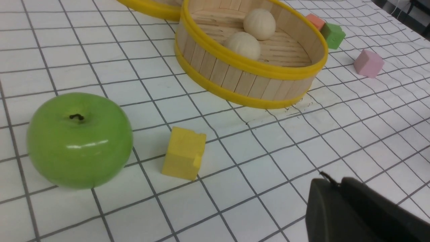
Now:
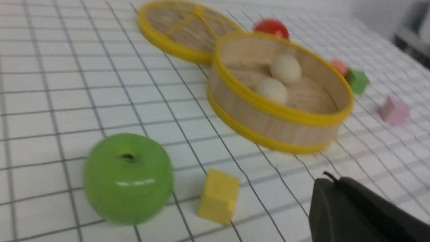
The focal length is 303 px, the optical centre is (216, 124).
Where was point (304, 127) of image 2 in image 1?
[275, 80]
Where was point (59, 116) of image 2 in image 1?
[6, 78]
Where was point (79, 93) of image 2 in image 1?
[30, 53]
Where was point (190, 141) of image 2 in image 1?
[156, 100]
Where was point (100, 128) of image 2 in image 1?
[53, 90]
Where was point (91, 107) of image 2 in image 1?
[44, 67]
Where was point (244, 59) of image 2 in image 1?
[213, 13]
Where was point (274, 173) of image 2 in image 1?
[245, 128]
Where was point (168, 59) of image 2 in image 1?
[132, 14]
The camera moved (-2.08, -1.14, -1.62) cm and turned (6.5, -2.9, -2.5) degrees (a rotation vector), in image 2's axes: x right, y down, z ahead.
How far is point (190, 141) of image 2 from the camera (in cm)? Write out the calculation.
Match in image 1: (156, 100)
Lens distortion: small
With the camera's turn undone = (156, 100) rotated by (-6.5, 2.9, 2.5) degrees = (172, 132)
Parallax in x = 172 − 190 = -18 px
Pixels from centre = 172 − 216 = -44 px
Depth = (focal length × move right − pixels from centre × move ahead) ÷ parallax = (303 × (-2.08) − (-44) × (-1.62)) ÷ (-18) = (-630.24 − 71.28) ÷ (-18) = -701.52 ÷ (-18) = 39.0 cm
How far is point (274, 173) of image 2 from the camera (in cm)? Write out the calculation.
Match in image 1: (245, 128)
Lens distortion: small
With the camera's turn undone = (245, 128) rotated by (-6.5, 2.9, 2.5) degrees = (260, 164)
Parallax in x = 260 − 274 = -14 px
Pixels from centre = 260 − 216 = 44 px
Depth = (focal length × move right − pixels from centre × move ahead) ÷ parallax = (303 × (-2.08) − 44 × (-1.62)) ÷ (-14) = (-630.24 − (-71.28)) ÷ (-14) = -558.96 ÷ (-14) = 39.9 cm
